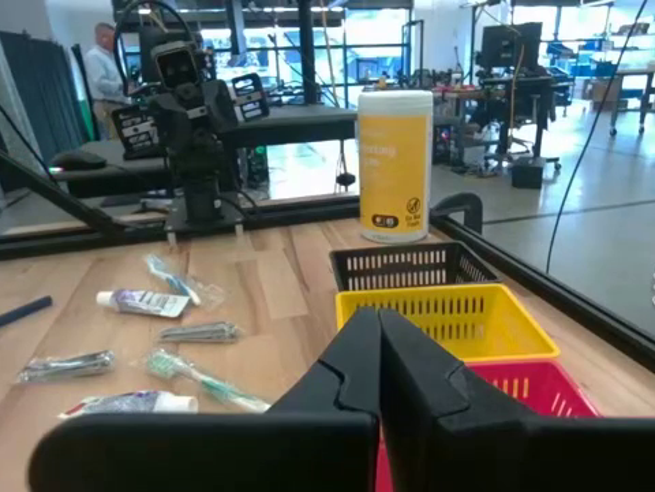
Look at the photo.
Tell me, which is farther from the gripper's fingertips: the yellow basket at [472, 316] or the tube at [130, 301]?
=> the tube
From the gripper's fingertips, is the black slotted basket at [440, 264] at most 20 centimetres away in a straight line?
=> no
